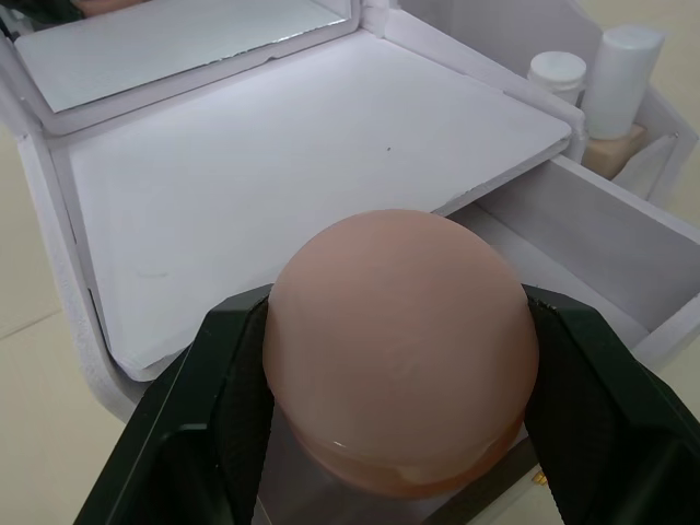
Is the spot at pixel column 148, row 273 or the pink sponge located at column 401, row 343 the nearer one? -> The pink sponge located at column 401, row 343 is closer.
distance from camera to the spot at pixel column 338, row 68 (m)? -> Close to 0.206 m.
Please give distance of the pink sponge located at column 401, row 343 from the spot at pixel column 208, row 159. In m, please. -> About 0.125 m, straight-line.
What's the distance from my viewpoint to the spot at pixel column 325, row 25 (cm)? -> It's about 21.4 cm away.
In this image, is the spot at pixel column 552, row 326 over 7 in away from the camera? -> No.
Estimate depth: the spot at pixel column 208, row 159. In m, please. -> Close to 0.170 m.
